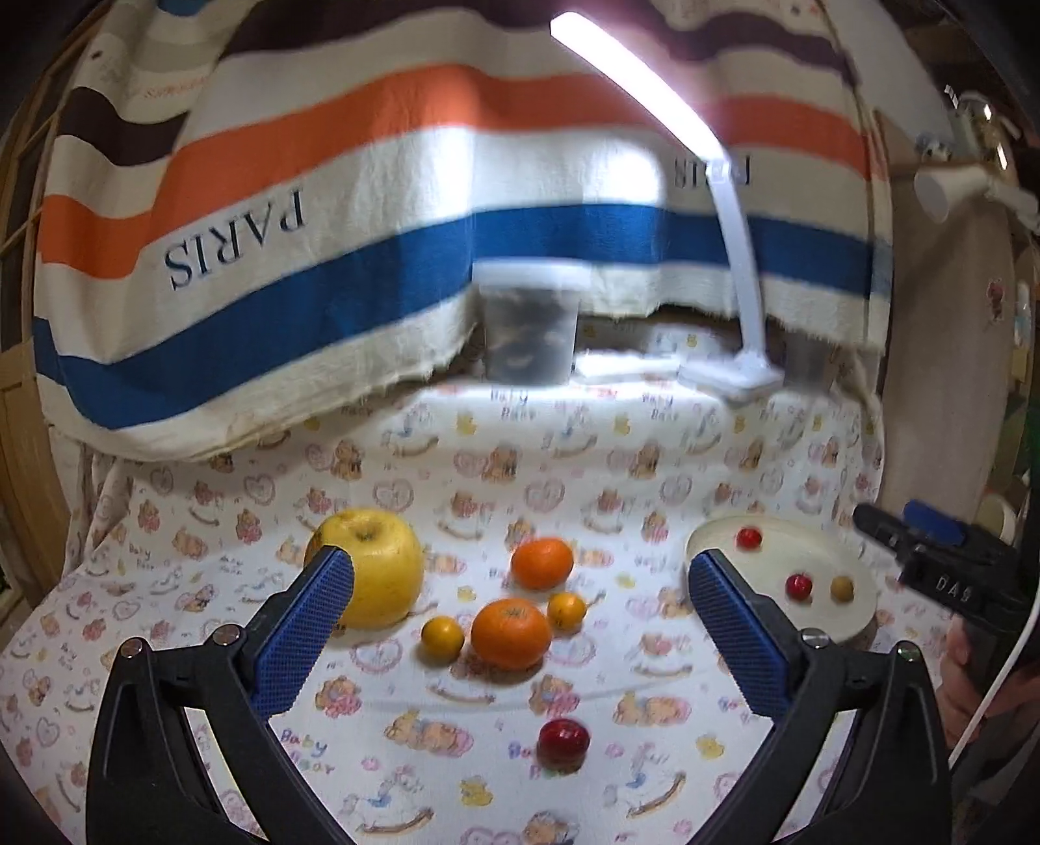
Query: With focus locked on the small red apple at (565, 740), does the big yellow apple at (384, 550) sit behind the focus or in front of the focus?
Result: Behind the focus
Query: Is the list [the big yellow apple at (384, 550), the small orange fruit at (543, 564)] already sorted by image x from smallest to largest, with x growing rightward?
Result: Yes
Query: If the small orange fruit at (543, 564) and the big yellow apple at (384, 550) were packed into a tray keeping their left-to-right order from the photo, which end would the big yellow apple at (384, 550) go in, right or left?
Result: Left
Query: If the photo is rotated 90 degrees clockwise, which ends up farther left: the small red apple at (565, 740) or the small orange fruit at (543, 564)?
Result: The small red apple
